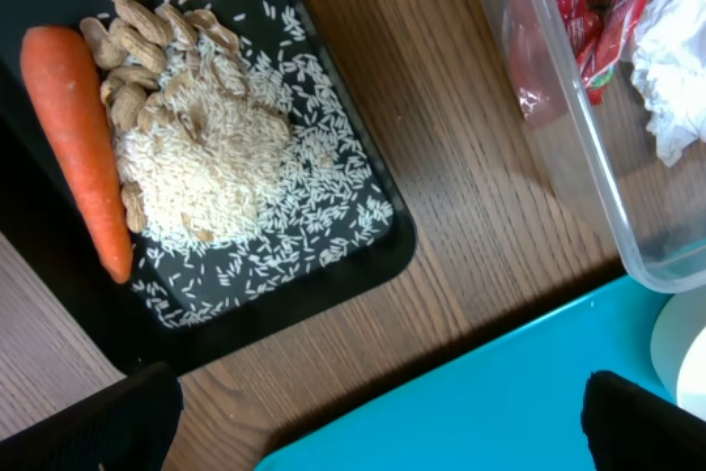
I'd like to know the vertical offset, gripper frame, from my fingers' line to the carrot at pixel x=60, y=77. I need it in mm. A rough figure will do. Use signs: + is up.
+52

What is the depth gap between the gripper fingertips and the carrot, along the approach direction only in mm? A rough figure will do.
140

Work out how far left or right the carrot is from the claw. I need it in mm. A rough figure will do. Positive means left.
+152

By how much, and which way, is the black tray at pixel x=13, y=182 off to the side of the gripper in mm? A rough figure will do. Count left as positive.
+197

